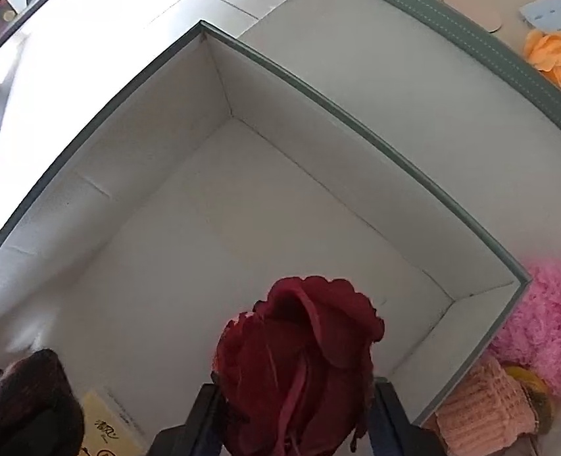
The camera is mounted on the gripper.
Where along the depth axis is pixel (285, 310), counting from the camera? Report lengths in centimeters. 11.2 centimeters
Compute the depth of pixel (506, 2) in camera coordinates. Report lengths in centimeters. 29.3 centimeters
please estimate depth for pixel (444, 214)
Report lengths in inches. 6.4 inches
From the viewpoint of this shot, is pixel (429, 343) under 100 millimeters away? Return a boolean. False
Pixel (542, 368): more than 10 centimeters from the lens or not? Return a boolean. True
